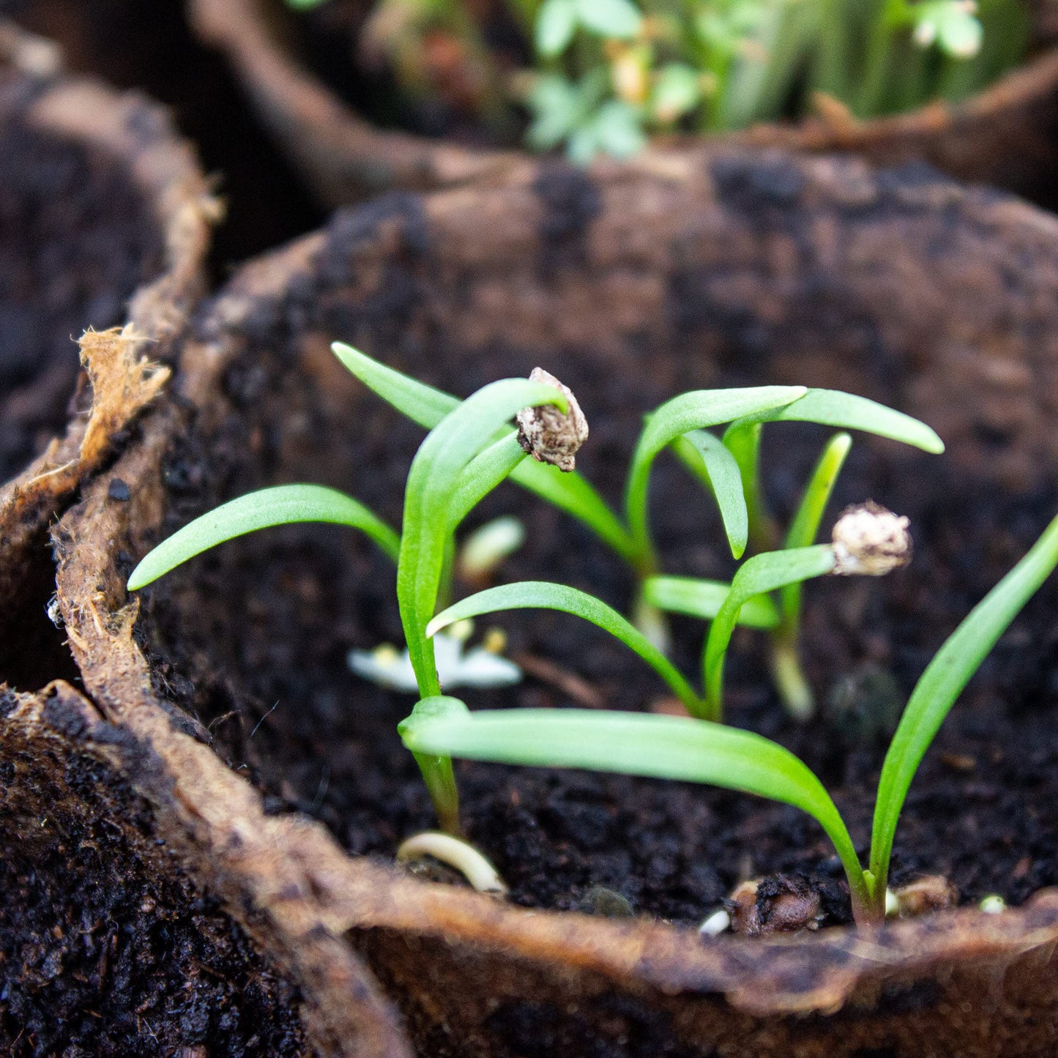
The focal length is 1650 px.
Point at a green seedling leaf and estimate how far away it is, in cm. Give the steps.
Position in the image: (639, 755)
Edge pixels: (404, 724), (832, 803)
Apparent size = √((832 - 404)² + (803 - 724)²) = 435 px
Real size ≈ 2.8 cm
Distance from the camera = focal length · real size / apparent size = 1650 · 2.8 / 435 = 10.6 cm
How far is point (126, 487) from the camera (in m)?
0.134
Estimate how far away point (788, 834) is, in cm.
14.0
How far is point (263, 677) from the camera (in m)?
0.150
